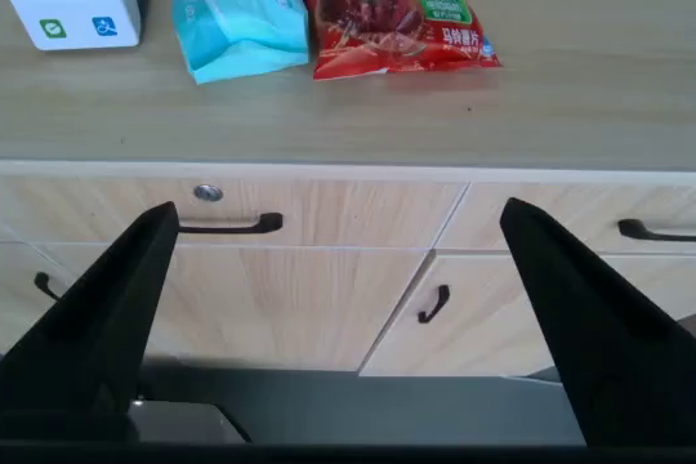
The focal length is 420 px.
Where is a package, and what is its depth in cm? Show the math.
Location: (242, 36)
Endpoints: (181, 41), (307, 41)
Apparent span = 307 - 181 = 126 px
Real span: about 10.1 cm
Distance = focal length * real span / apparent span = 420 * 10.1 / 126 = 33.7 cm
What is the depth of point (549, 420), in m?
1.18
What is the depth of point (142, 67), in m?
0.38
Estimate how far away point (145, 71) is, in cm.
37.6
